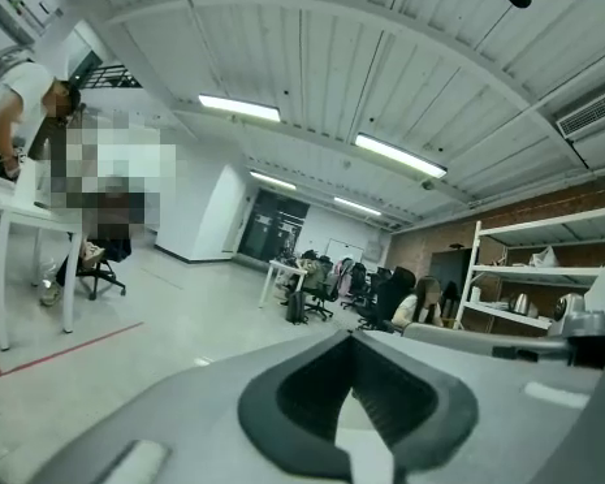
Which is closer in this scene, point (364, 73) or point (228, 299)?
point (364, 73)

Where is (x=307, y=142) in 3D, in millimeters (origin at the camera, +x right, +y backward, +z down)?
(34, -2859, -1543)

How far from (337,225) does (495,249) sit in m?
3.678

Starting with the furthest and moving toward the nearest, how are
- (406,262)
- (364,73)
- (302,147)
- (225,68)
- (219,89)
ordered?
(406,262) → (302,147) → (219,89) → (225,68) → (364,73)

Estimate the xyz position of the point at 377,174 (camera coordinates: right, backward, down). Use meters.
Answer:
(1.401, -3.404, -1.292)

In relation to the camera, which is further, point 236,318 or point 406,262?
point 406,262

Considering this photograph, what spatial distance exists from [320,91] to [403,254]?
4407 millimetres

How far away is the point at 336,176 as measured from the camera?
13.837 feet

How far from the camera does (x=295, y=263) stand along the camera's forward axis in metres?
3.080

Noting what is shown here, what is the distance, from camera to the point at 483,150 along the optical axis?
5.198ft

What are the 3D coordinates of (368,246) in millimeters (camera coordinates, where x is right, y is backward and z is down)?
(1781, -5081, 134)

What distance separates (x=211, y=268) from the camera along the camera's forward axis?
14.478 feet

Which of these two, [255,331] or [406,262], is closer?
[255,331]

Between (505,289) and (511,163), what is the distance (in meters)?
1.640

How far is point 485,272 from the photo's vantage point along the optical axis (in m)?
1.545

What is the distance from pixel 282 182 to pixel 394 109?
3.183 m

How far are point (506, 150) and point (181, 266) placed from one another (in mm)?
5488

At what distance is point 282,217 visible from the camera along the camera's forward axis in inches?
210.81

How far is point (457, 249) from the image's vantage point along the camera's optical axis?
7.509 ft

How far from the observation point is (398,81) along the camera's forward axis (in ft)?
4.584

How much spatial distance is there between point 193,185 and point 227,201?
0.875m

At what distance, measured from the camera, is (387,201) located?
4415 millimetres

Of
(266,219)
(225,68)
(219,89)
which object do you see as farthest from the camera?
(266,219)
